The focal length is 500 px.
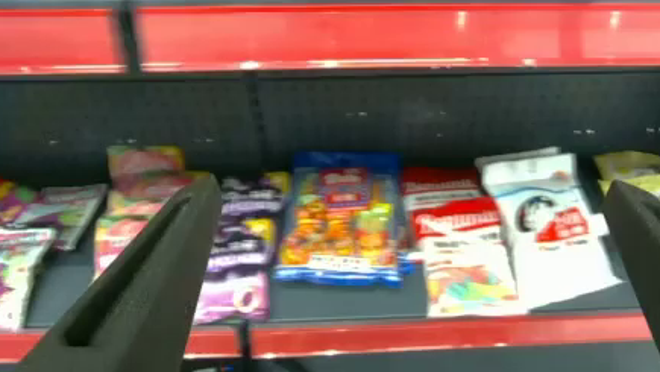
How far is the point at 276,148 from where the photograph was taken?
793 millimetres

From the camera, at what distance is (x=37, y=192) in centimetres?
81.7

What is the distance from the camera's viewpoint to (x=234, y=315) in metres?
0.62

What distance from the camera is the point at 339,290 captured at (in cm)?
64.3

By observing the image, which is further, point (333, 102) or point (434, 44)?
point (333, 102)

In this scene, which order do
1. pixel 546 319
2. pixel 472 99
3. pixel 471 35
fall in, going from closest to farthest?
pixel 471 35 → pixel 546 319 → pixel 472 99

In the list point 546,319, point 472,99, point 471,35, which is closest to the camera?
point 471,35

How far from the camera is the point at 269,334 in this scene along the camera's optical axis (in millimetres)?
621

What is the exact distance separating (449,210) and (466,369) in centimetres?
43.1

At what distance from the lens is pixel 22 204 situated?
0.79 m

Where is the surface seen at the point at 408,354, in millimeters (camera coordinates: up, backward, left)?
(-340, -973, -157)

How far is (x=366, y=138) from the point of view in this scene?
2.558 feet

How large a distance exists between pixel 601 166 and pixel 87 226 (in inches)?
31.39

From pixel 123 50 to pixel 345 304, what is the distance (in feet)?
1.32

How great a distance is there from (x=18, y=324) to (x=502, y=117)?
0.71m

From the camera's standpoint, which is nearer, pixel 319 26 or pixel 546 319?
pixel 319 26

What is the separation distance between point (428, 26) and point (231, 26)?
12.9cm

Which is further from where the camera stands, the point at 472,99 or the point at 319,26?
the point at 472,99

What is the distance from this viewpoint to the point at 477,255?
639 millimetres

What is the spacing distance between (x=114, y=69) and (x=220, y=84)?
0.38 metres

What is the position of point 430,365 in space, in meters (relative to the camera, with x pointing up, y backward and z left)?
(-0.356, -0.956, -0.197)

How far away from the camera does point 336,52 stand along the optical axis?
33.8 centimetres

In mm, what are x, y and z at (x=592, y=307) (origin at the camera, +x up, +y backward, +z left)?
(-158, -612, -341)
